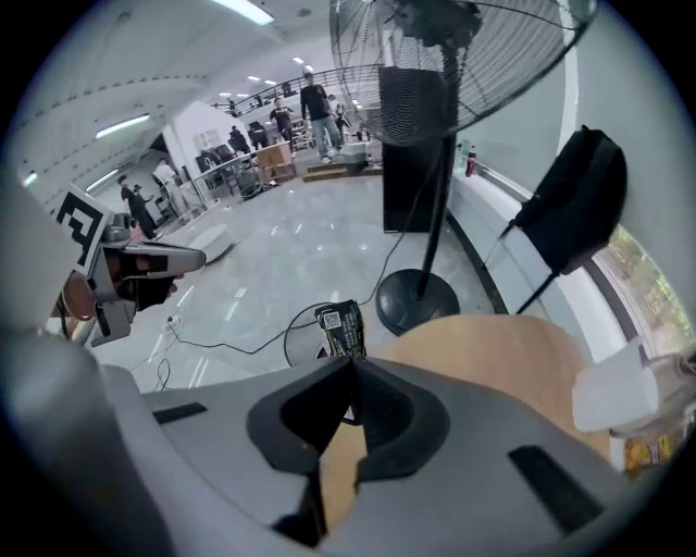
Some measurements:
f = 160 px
z offset the spot at (298,148) from the spot at (321,248): 209 centimetres.
z offset the spot at (281,194) from the spot at (420,301): 163 centimetres.
z offset the spot at (271,136) from the spot at (256,249): 149 centimetres.
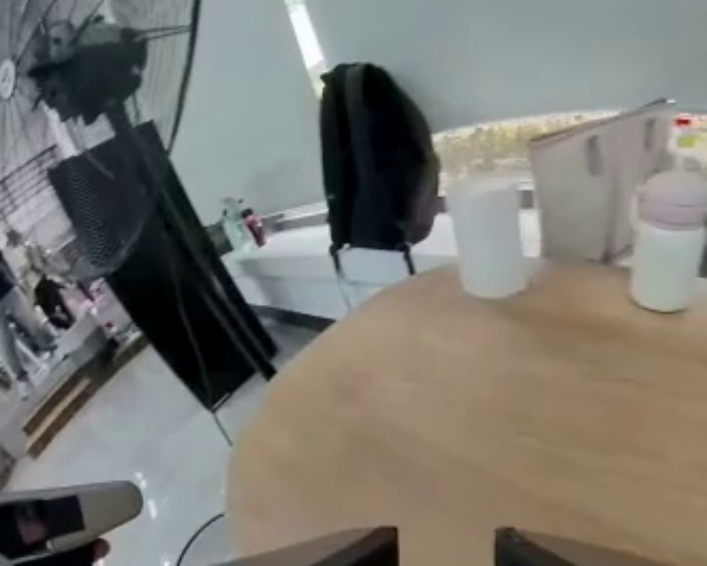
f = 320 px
z offset the spot at (323,379) from the spot at (658,556): 29 centimetres.
z offset the spot at (302,338) from the spot at (366,283): 49 centimetres.
z offset the spot at (201,302) from the spot at (376,154): 52 centimetres.
